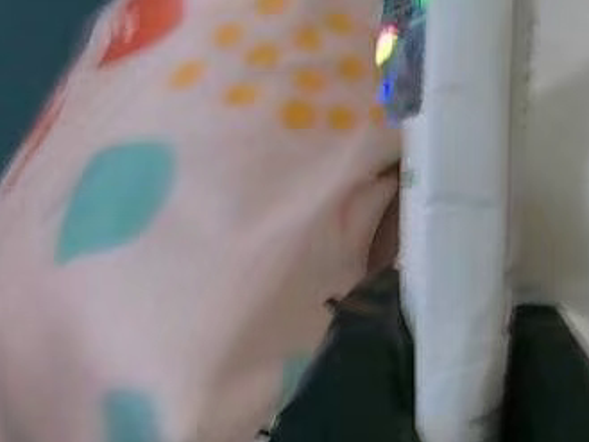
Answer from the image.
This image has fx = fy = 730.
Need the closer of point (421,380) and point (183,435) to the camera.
point (421,380)
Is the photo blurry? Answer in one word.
Yes
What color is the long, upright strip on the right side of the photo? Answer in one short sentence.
The strip is white.
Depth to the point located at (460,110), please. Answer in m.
approx. 0.068m
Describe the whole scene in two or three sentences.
This is a blurry close-up dominated by a pale pinkish surface, probably fabric, with teal leaf-like shapes, a cluster of orange-yellow dots and some red-orange patches. A white upright bar or strip runs down the right side, with a small shiny, multicolored patch beside its top. Black shapes, likely parts of the gripper, show on both sides of the bar at the bottom.
